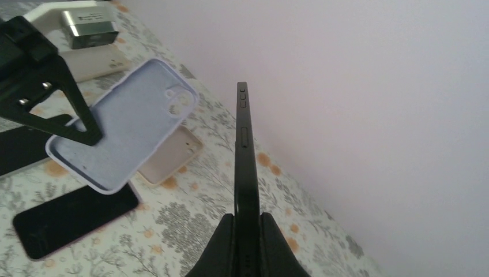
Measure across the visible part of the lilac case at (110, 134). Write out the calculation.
Physical span ≈ 15.1 cm
Edges: (73, 175), (172, 69)
Span in pixels = sqrt((172 - 73)^2 + (175 - 69)^2) = 145 px
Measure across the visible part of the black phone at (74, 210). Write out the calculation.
Physical span ≈ 6.8 cm
Edges: (66, 193), (86, 234)
Span in pixels = sqrt((86 - 66)^2 + (234 - 193)^2) = 46 px
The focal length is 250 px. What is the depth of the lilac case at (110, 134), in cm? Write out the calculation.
Depth = focal length * physical span / span in pixels = 250 * 15.1 / 145 = 26.0 cm
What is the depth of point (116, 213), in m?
0.381
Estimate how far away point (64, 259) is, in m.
0.327
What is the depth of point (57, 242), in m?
0.328
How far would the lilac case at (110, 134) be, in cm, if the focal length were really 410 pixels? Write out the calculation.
Depth = focal length * physical span / span in pixels = 410 * 15.1 / 145 = 42.7 cm
